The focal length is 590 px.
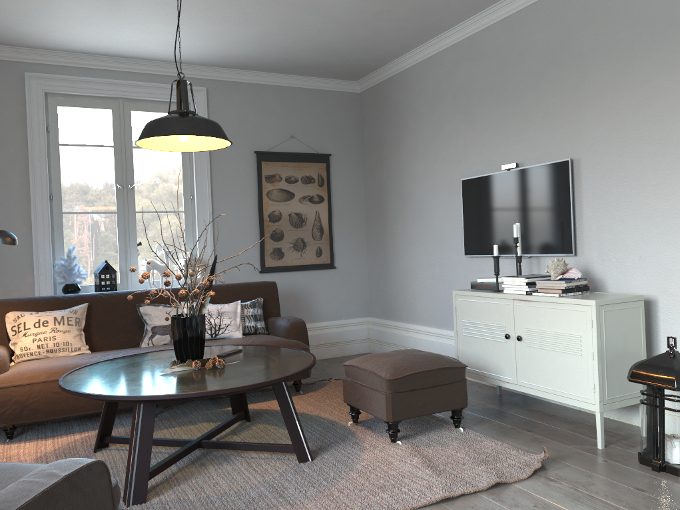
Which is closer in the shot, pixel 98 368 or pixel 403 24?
pixel 98 368

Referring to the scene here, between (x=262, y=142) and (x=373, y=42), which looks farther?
(x=262, y=142)

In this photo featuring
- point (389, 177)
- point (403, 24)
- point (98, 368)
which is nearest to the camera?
point (98, 368)

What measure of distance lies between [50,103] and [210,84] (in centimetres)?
133

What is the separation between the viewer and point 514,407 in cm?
381

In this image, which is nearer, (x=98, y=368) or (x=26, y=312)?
(x=98, y=368)

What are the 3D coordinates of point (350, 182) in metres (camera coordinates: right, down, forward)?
(0.11, -0.73, 5.97)

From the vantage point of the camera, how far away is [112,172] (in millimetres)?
4976

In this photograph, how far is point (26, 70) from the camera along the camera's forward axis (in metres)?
4.65

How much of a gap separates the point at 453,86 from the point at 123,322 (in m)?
3.13

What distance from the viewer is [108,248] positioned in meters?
4.96

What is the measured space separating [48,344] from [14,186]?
1455 mm

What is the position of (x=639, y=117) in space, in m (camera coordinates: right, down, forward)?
(1.67, -0.77, 3.29)

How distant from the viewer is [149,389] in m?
2.62

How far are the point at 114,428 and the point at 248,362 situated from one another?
118 cm

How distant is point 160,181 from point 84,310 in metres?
1.45

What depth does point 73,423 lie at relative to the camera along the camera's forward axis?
12.6 ft

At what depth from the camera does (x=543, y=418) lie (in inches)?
140

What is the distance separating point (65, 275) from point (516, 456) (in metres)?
3.58

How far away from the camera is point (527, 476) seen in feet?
8.77

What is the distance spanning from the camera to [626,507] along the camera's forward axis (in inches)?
92.6

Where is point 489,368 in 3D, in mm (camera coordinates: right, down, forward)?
(939, 711, 3704)

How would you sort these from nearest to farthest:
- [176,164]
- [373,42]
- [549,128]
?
1. [549,128]
2. [373,42]
3. [176,164]
